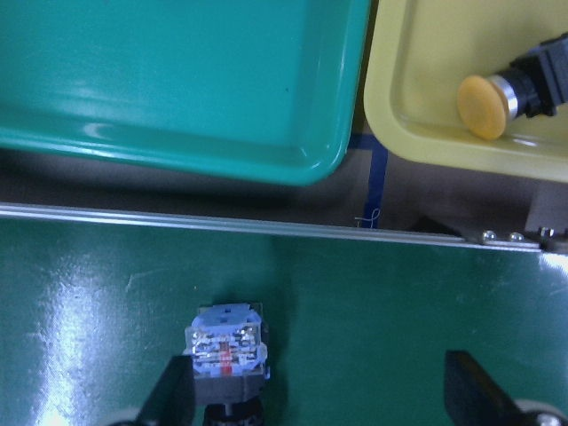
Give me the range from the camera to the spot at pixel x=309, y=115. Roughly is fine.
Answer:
Looks like 25 cm.
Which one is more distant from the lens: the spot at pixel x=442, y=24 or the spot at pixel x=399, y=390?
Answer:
Probably the spot at pixel x=442, y=24.
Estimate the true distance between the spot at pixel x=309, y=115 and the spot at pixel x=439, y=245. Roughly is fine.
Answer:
Estimated: 11 cm.
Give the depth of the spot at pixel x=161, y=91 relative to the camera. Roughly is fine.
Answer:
Looks like 25 cm.
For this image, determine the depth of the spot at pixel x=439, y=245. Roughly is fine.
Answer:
Maybe 20 cm.
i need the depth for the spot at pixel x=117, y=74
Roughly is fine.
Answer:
It's roughly 24 cm from the lens.
